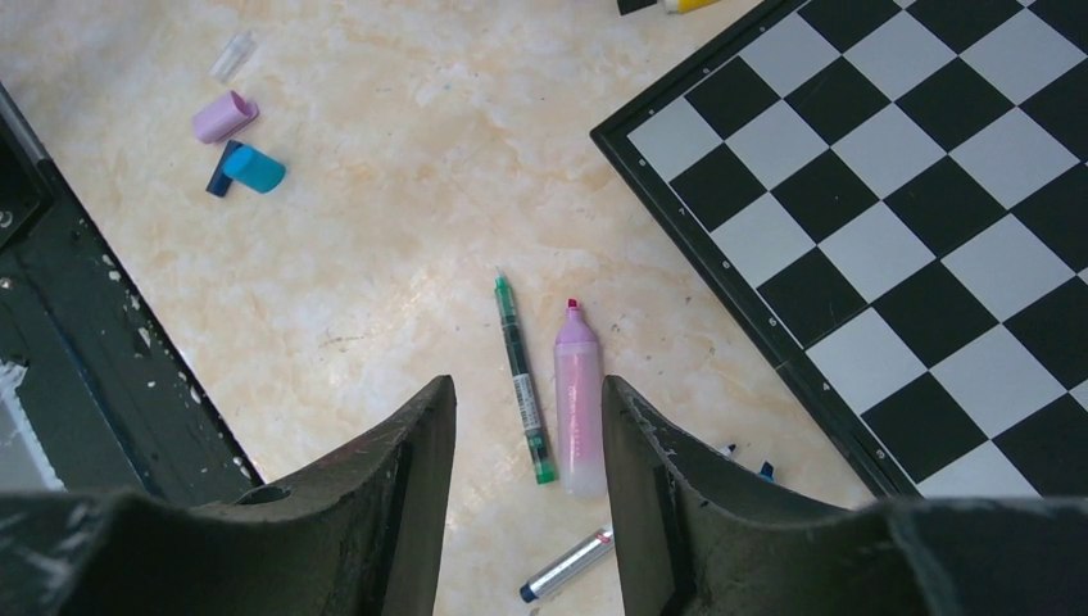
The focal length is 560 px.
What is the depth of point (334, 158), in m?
0.38
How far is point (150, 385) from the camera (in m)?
0.38
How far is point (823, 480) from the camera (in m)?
0.26
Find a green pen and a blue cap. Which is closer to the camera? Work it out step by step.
Green pen: pixel (504, 295), depth ≈ 31.8 cm
Blue cap: pixel (254, 170), depth ≈ 36.7 cm
Compare the depths: 31.8 < 36.7
Answer: green pen
